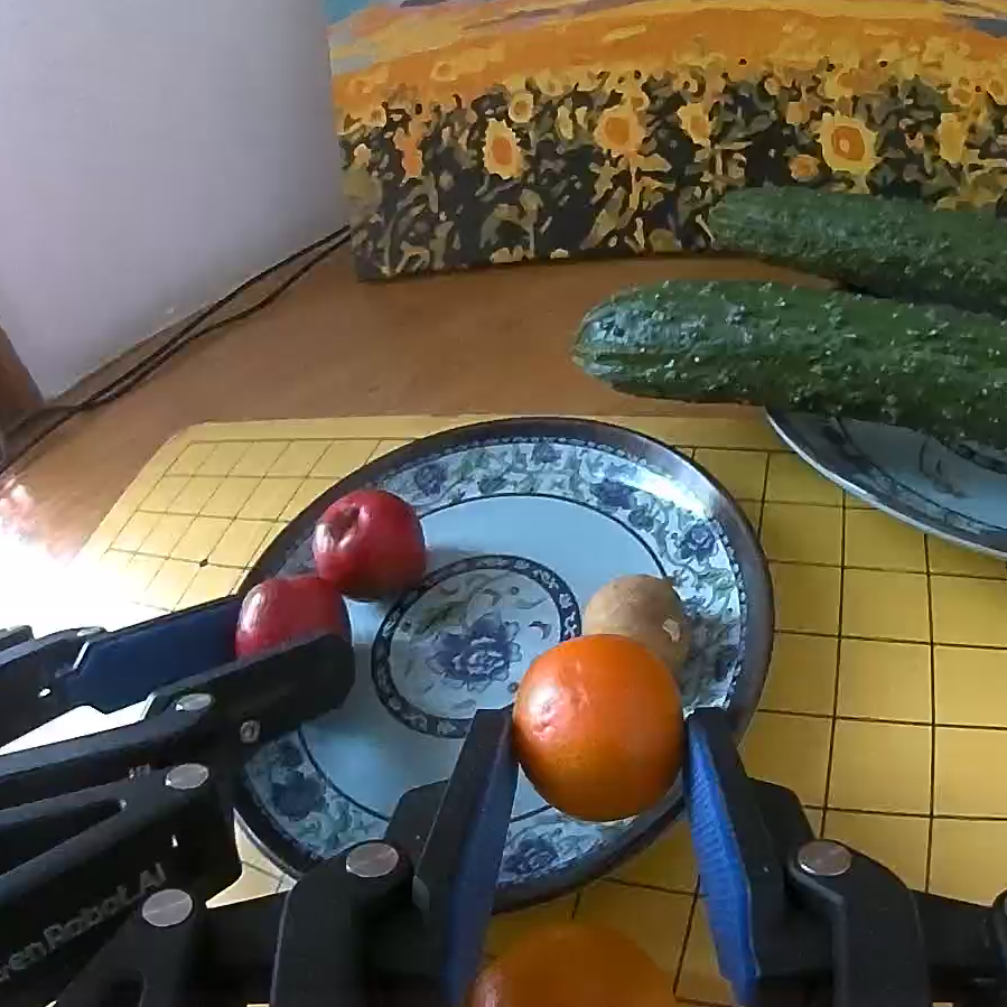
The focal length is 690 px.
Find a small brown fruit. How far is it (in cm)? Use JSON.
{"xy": [637, 614], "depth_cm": 14.5}
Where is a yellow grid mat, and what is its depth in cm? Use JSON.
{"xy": [992, 753], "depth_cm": 13.2}
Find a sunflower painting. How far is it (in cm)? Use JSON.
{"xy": [771, 25], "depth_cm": 24.6}
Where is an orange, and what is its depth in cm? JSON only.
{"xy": [598, 726], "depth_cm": 11.1}
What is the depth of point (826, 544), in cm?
18.1
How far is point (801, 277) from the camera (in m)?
0.290
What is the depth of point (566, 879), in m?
0.116
